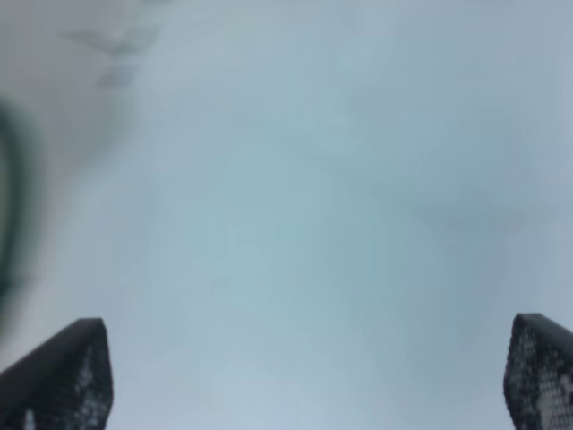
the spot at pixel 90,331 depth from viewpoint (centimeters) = 11
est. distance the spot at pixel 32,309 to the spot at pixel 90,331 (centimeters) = 21
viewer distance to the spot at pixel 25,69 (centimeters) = 29
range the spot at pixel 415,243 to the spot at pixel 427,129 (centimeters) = 6
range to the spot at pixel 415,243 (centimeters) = 27
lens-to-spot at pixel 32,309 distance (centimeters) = 29
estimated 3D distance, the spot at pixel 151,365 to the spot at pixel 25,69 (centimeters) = 17
